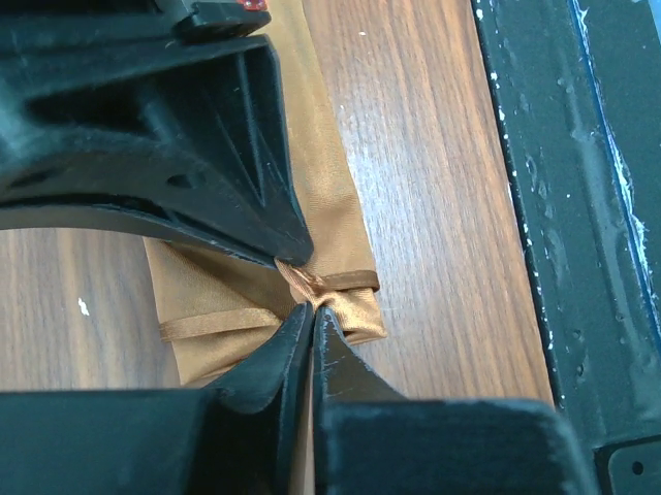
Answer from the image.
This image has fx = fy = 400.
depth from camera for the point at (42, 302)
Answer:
about 7.4 in
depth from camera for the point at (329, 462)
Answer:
about 1.2 in
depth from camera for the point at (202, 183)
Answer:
about 3.9 in
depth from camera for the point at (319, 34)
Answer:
about 9.0 in
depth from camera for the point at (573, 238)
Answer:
about 8.7 in
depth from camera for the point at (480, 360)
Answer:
about 8.1 in
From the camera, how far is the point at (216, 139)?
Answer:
about 4.2 in
